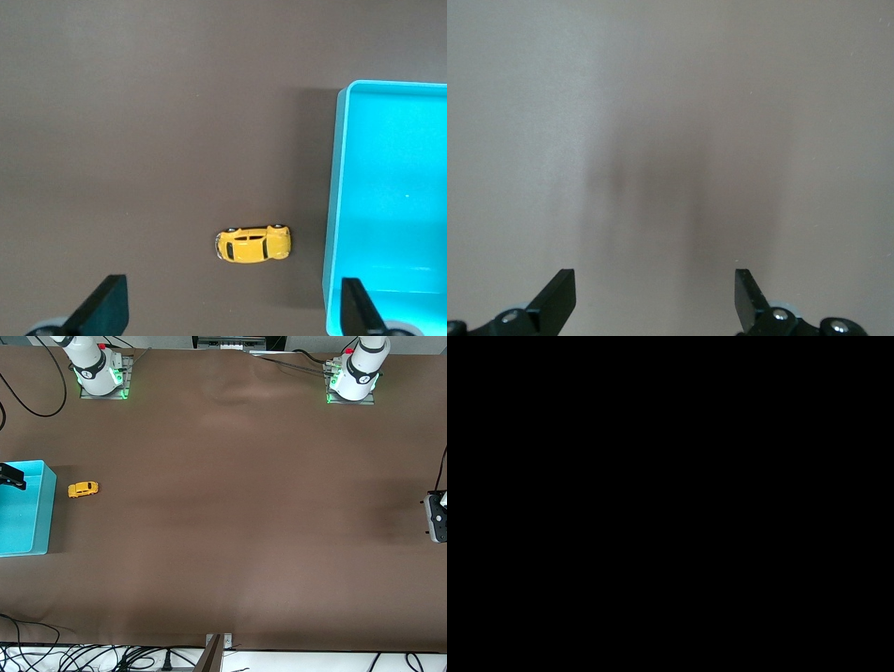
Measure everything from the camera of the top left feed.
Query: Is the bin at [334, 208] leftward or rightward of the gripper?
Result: right
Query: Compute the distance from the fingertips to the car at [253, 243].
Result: 34.9 centimetres
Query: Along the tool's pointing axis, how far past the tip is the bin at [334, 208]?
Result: 27.3 centimetres
